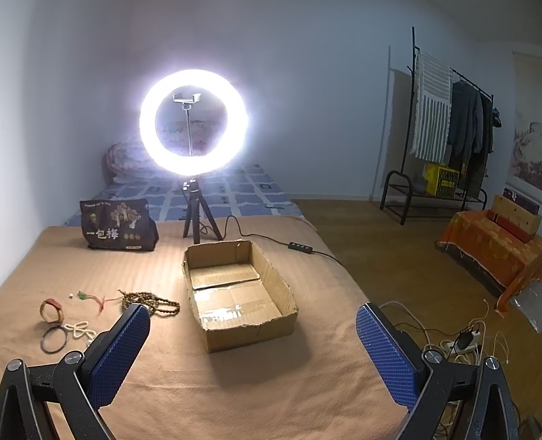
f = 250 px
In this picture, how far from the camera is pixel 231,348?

36.7 centimetres

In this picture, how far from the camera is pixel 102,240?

59.0 centimetres

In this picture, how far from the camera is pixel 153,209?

92.6 centimetres

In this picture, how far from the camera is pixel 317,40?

157.5 centimetres

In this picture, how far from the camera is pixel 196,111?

150.7 centimetres

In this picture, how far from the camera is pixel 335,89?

178.2 centimetres

